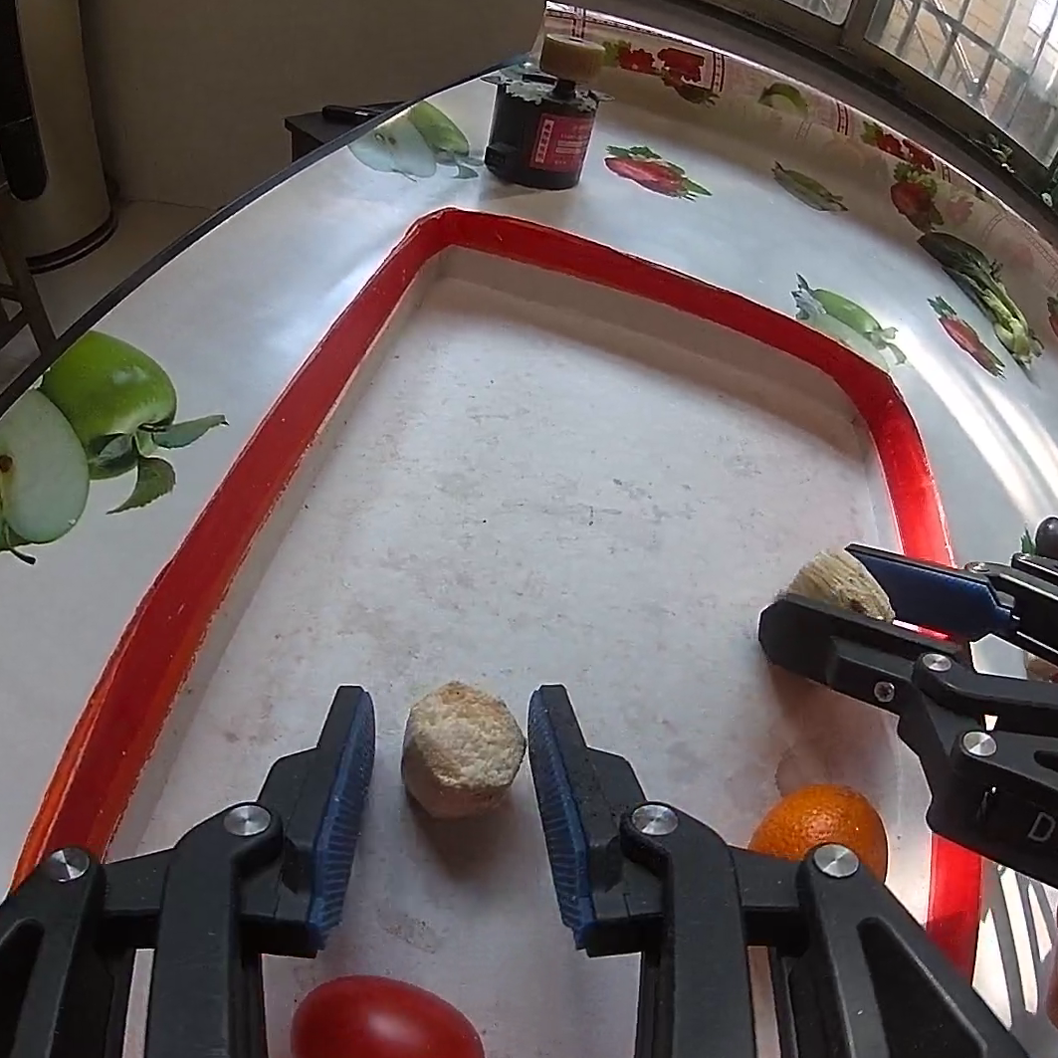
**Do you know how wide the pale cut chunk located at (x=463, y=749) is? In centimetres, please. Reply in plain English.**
A grasp on the pale cut chunk located at (x=463, y=749) requires a jaw opening of about 2cm.

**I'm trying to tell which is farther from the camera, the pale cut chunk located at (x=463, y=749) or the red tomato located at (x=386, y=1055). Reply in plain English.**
Of the pale cut chunk located at (x=463, y=749) and the red tomato located at (x=386, y=1055), the one sitting further away is the pale cut chunk.

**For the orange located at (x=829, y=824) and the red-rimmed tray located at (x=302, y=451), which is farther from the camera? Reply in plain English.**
When the orange located at (x=829, y=824) and the red-rimmed tray located at (x=302, y=451) are compared by camera distance, the farther is the red-rimmed tray.

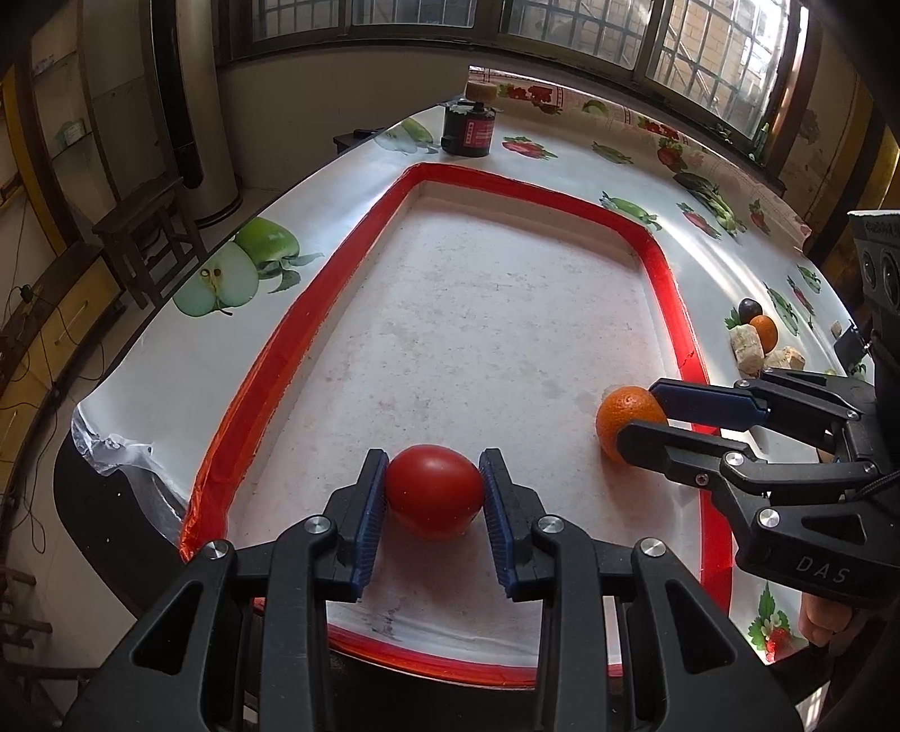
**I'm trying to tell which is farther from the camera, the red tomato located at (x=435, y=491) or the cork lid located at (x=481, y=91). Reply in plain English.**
Of the red tomato located at (x=435, y=491) and the cork lid located at (x=481, y=91), the one sitting further away is the cork lid.

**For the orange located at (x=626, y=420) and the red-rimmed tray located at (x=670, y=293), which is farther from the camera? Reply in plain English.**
When the orange located at (x=626, y=420) and the red-rimmed tray located at (x=670, y=293) are compared by camera distance, the farther is the red-rimmed tray.

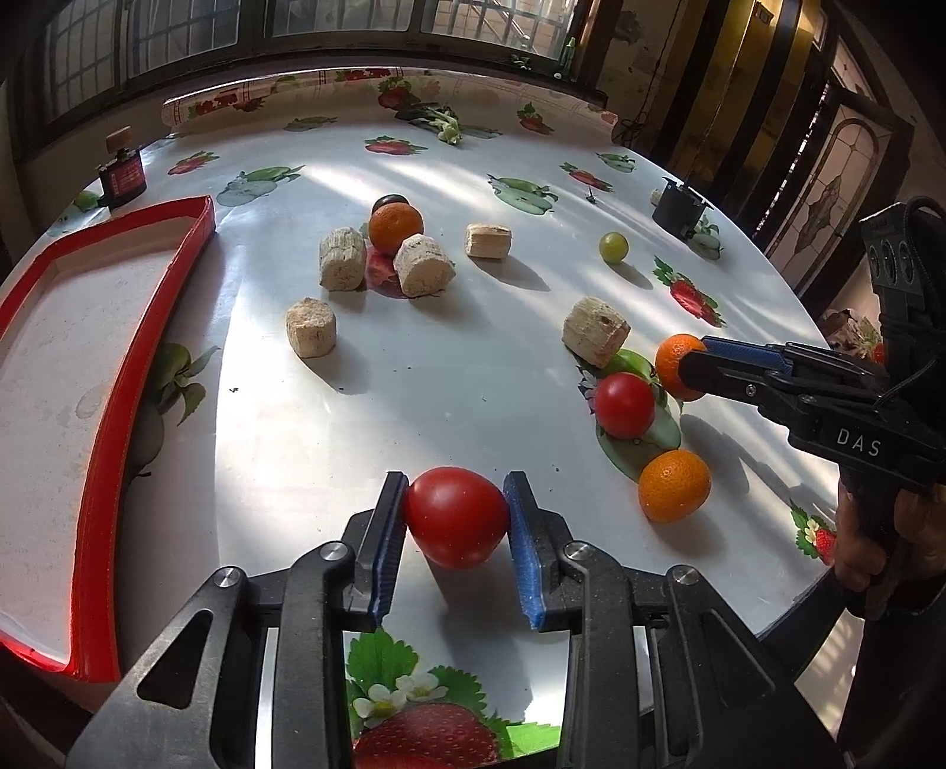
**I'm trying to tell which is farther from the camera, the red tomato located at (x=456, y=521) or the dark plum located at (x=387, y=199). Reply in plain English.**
Of the red tomato located at (x=456, y=521) and the dark plum located at (x=387, y=199), the one sitting further away is the dark plum.

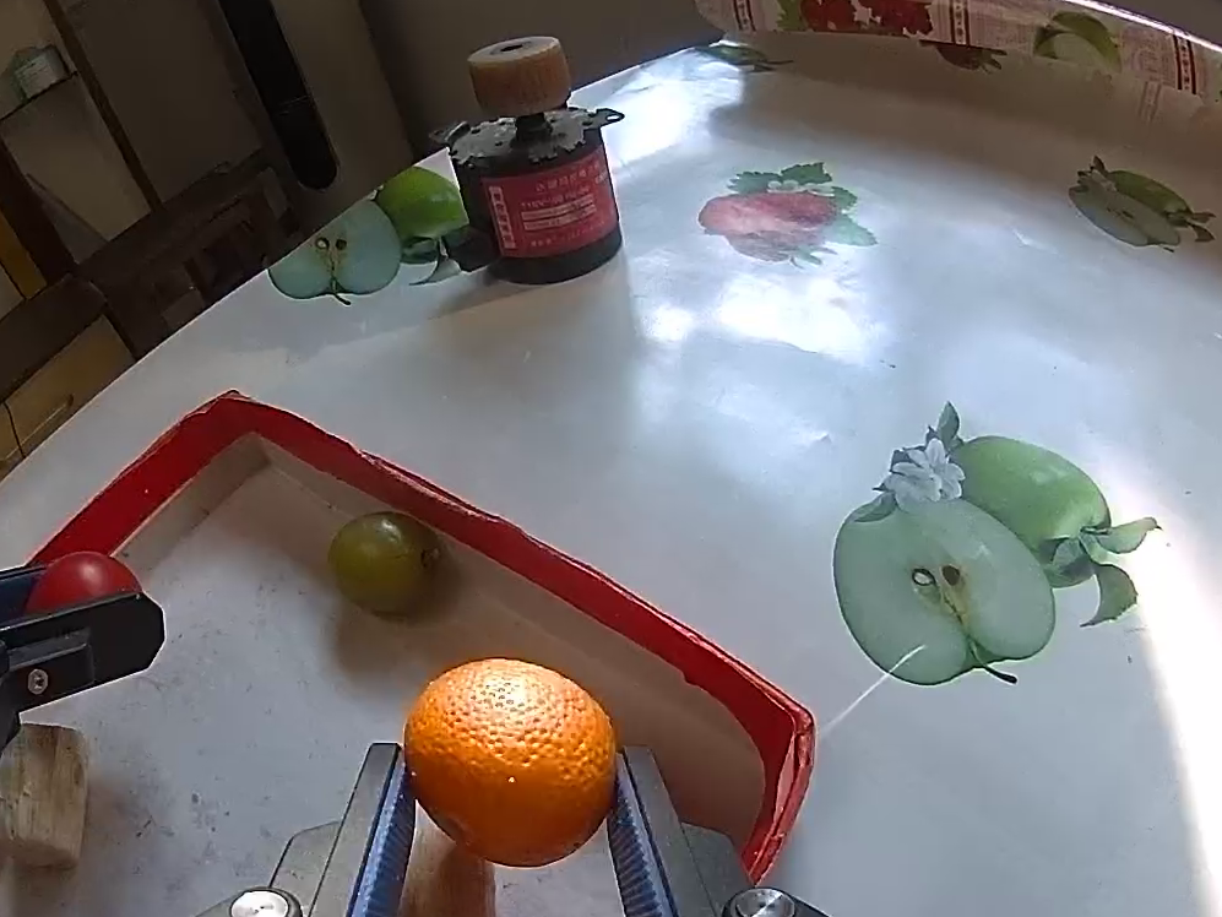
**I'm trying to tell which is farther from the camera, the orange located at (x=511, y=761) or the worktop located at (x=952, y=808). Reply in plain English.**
Of the orange located at (x=511, y=761) and the worktop located at (x=952, y=808), the one sitting further away is the worktop.

